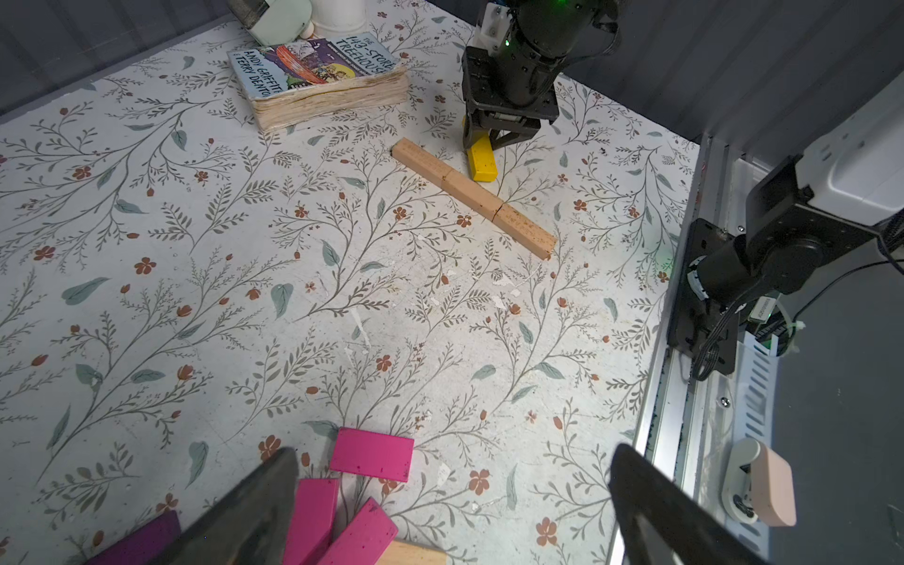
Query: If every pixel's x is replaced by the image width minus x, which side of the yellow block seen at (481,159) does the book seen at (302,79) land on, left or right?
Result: Right
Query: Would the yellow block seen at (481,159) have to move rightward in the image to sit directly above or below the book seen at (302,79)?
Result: No
